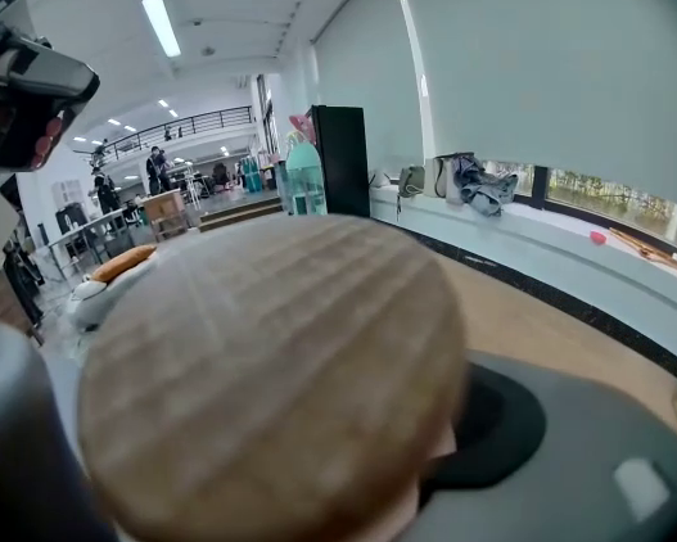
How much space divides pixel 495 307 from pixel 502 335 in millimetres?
178

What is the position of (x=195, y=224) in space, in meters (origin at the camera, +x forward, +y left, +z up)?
(3.112, 2.744, 0.849)

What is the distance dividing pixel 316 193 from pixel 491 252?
1.068 meters

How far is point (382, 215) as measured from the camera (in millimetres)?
1723

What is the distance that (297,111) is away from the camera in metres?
2.537

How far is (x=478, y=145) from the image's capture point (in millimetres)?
907

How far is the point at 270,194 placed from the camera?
3.738 m

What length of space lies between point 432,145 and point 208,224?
327.8cm

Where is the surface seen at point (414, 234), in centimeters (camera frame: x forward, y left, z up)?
(144.5, -60.2, 28.3)

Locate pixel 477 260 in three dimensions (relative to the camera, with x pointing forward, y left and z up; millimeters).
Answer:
(1036, -851, 51)

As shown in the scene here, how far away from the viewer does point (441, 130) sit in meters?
1.083

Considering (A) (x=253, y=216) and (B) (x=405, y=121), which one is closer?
(B) (x=405, y=121)

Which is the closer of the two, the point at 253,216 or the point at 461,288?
the point at 461,288

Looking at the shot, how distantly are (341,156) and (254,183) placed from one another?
13.826ft

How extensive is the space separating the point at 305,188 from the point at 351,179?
113.2 centimetres

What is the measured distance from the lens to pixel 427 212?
124.2cm

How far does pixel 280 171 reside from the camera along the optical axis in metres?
2.500

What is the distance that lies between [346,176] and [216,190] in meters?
7.377

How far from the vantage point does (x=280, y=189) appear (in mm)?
2818

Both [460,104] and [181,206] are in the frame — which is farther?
[181,206]

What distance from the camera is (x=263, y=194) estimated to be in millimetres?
3826

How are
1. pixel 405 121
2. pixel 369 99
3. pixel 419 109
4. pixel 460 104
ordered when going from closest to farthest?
pixel 460 104
pixel 419 109
pixel 405 121
pixel 369 99

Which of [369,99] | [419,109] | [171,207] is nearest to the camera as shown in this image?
[419,109]
